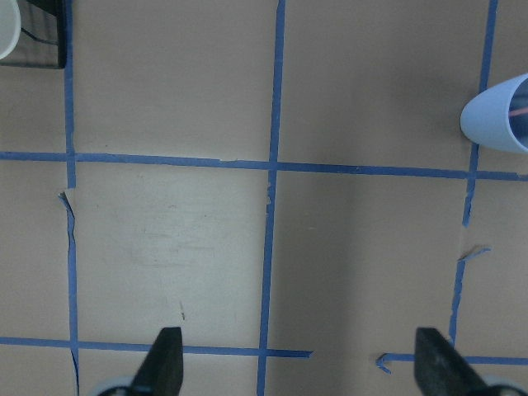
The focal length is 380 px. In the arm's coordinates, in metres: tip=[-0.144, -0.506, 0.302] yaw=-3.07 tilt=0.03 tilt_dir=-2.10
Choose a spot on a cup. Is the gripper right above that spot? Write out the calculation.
Cup: pixel (499, 115)
Going straight down, the gripper lands at: (274, 223)
Error right in the picture ≈ 0.211 m
Error up in the picture ≈ 0.114 m
Picture right, in the arm's axes = (cos(yaw), sin(yaw)) = (cos(-3.07), sin(-3.07)) = (-0.997, -0.072)
Picture up, in the arm's axes = (-sin(yaw), cos(yaw)) = (0.072, -0.997)
Move = error right × picture right + error up × picture up = 0.211 × (-0.997, -0.072) + 0.114 × (0.072, -0.997) = (-0.202, -0.129) m
Target = tip + move = (-0.144, -0.506) + (-0.202, -0.129) = (-0.346, -0.635) m
Distance to move = √((-0.202)² + (-0.129)²) = 0.240 m
Lined up (within 0.02 m)? 0.240 ≥ 0.02, so no
